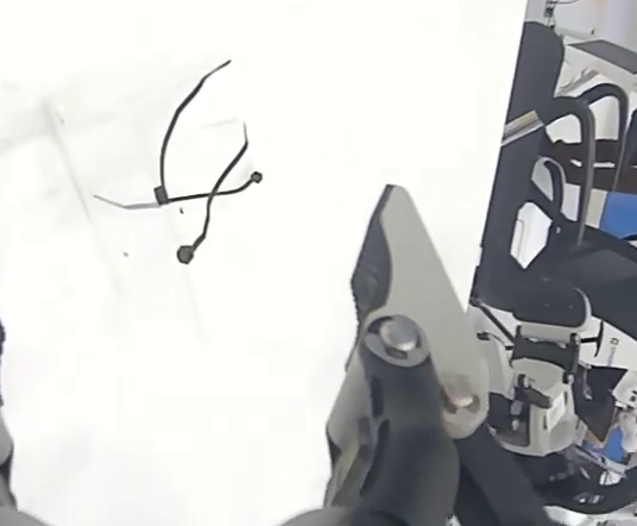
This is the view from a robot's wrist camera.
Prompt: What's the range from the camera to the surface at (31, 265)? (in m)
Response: roughly 0.176 m

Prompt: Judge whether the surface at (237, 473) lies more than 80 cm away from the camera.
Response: no

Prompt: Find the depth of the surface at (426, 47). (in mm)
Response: roughly 403 mm

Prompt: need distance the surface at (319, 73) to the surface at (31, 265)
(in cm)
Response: roughly 18.2 cm

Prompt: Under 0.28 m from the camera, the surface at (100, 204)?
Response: yes

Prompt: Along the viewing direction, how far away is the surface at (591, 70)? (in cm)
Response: roughly 229.4 cm

